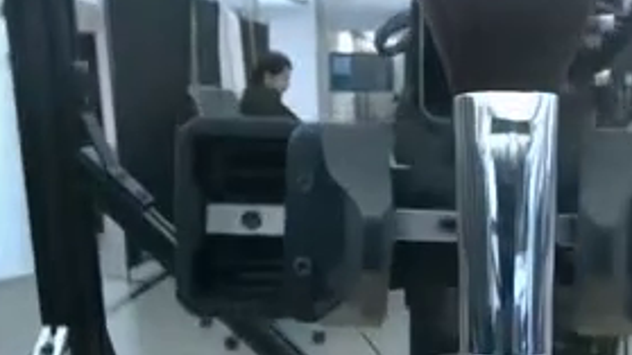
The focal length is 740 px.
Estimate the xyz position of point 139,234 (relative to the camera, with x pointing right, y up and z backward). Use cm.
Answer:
(-12.2, -4.2, -54.3)

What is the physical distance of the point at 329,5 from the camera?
4.437 meters

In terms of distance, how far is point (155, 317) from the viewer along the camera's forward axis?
3567 mm

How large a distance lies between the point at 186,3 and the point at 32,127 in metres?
3.590

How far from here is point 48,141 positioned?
1.777ft

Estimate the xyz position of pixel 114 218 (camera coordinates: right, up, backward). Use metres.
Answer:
(-0.140, -0.031, -0.550)

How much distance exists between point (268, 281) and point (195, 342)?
10.114 feet

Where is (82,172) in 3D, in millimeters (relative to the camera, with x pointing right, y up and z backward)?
(-159, 1, -547)

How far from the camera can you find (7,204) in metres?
4.106

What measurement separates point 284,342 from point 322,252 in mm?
375

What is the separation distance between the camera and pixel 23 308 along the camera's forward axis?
12.055ft

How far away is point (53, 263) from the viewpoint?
1.816ft

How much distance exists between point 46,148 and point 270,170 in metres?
0.369

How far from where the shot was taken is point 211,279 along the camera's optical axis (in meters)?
0.215

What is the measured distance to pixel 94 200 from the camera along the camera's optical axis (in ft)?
1.806

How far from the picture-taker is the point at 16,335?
3319mm

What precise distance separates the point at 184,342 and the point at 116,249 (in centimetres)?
272.8
